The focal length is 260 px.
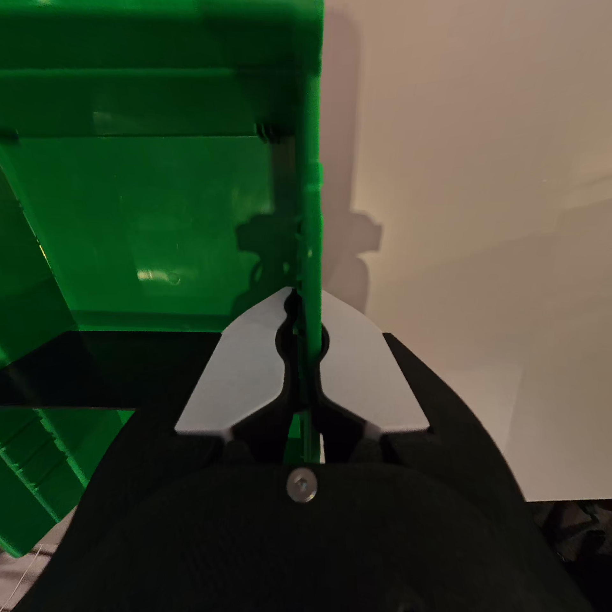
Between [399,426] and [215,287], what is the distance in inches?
6.34

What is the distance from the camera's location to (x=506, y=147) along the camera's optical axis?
0.476ft

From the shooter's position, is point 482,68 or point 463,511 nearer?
point 463,511

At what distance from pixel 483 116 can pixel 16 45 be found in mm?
194

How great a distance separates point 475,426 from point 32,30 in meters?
0.157

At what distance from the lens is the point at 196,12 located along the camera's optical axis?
63 mm

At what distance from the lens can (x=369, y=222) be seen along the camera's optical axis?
0.549 ft

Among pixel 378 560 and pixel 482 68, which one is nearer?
pixel 378 560

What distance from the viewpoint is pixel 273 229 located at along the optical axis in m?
0.168

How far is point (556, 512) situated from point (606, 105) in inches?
78.37

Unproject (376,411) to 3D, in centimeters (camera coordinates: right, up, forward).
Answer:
(1.9, -2.8, 6.8)

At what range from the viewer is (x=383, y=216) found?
165 mm

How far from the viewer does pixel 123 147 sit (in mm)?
150

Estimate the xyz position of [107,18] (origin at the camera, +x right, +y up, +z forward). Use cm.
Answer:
(-5.0, 7.2, 6.5)

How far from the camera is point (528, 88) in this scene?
0.133 m

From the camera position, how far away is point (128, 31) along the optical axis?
0.069m

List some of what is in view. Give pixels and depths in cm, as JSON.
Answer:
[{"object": "white table", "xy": [480, 231], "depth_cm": 16.7}, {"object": "green plastic bin", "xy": [313, 199], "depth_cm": 7.5}]

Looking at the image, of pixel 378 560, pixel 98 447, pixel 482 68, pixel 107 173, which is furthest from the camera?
pixel 98 447
